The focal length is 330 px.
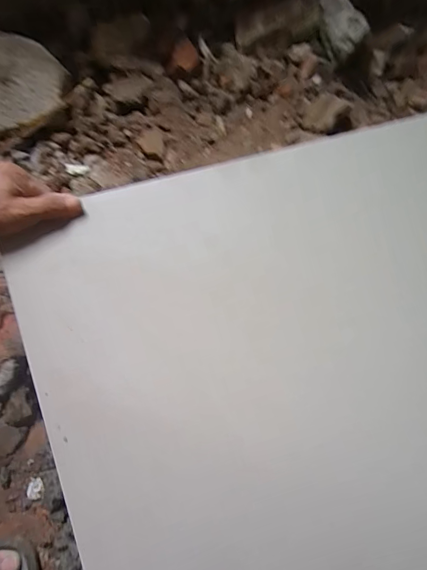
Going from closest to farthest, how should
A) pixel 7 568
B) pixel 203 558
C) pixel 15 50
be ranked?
pixel 7 568, pixel 203 558, pixel 15 50

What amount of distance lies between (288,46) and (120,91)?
1.048 feet

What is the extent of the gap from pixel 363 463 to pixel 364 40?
0.722 metres

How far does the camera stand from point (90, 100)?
60.1 cm

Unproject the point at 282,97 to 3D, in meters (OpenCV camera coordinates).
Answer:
(0.127, -0.331, 0.625)

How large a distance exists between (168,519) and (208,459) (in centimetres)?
11.9

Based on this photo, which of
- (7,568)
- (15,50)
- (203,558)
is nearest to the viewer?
(7,568)

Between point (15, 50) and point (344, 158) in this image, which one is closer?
point (344, 158)

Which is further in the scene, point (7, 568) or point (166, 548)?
point (166, 548)

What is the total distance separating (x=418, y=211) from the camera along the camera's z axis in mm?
463

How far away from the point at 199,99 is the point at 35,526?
0.709 meters

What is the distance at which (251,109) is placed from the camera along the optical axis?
634mm

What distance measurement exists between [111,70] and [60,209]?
1.417 ft

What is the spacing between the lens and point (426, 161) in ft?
1.421

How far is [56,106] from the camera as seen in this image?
1.999ft

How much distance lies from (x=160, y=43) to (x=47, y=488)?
2.443ft

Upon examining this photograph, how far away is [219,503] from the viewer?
541mm

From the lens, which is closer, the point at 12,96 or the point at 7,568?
the point at 7,568

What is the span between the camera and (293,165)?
0.419 meters

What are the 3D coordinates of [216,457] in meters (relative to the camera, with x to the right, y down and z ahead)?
(0.008, 0.324, 0.576)

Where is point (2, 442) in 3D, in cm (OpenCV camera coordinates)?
(-29.8, 22.6, 45.5)

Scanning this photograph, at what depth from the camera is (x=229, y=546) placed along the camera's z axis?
0.492 meters

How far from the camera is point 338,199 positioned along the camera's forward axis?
0.461 meters
